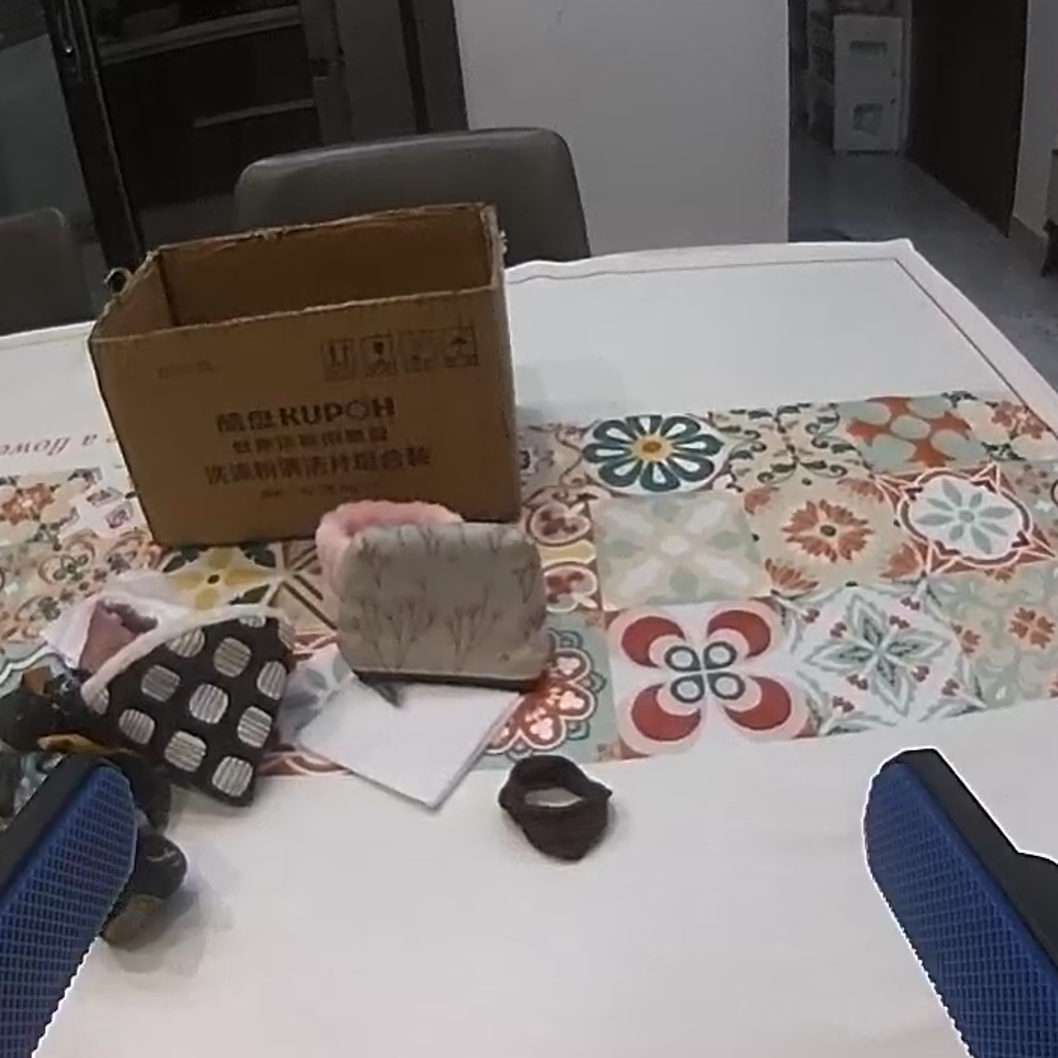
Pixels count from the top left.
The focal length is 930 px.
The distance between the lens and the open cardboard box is 19.4 inches.
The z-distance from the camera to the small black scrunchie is 14.4 inches.
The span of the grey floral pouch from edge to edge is 4.0 inches.
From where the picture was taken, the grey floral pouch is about 17.4 inches away.
